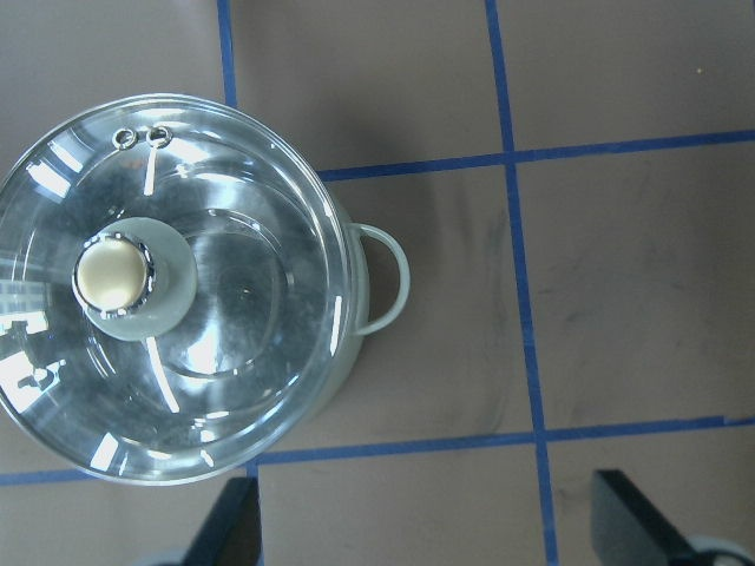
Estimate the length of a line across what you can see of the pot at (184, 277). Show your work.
Actual span ≈ 24.0 cm
Edges: (34, 435), (292, 148)
Span in pixels = √((292 − 34)² + (435 − 148)²) = 386 px
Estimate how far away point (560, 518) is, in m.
0.452
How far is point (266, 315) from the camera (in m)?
0.417
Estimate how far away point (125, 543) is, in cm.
46.3
